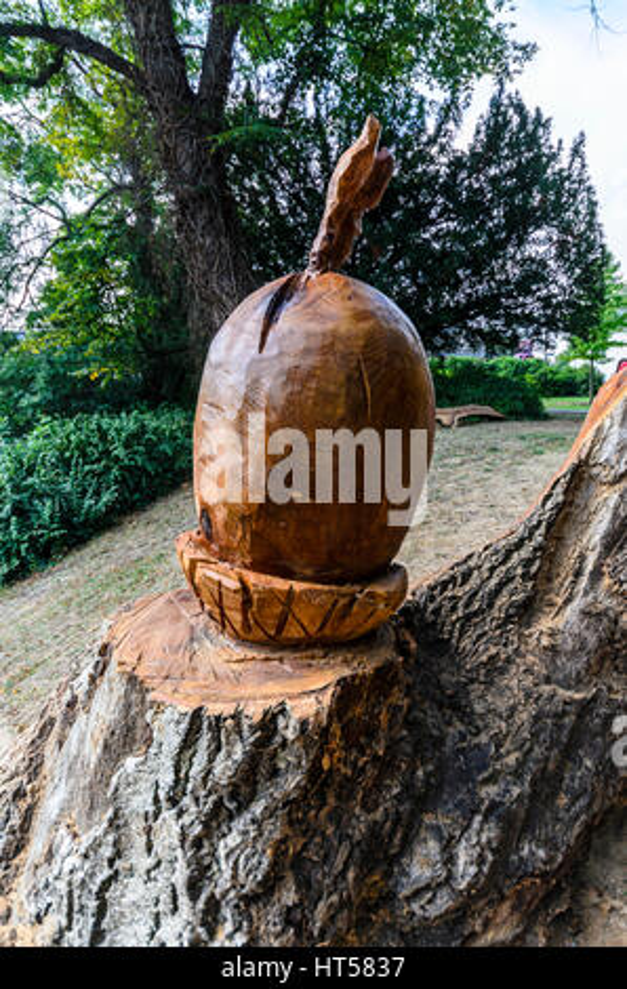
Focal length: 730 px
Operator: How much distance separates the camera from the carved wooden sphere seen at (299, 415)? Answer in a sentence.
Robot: By my estimate, the carved wooden sphere seen at (299, 415) is 97.1 centimetres from the camera.
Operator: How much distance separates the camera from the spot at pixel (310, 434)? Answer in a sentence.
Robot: By my estimate, the spot at pixel (310, 434) is 97.3 centimetres from the camera.
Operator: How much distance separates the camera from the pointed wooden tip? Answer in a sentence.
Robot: By my estimate, the pointed wooden tip is 100.6 centimetres from the camera.
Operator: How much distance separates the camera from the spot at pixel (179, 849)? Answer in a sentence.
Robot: By my estimate, the spot at pixel (179, 849) is 93.3 centimetres from the camera.
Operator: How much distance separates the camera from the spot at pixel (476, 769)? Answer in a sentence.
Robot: By my estimate, the spot at pixel (476, 769) is 104.4 centimetres from the camera.
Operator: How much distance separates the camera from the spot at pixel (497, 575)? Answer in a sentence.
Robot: By my estimate, the spot at pixel (497, 575) is 119.6 centimetres from the camera.
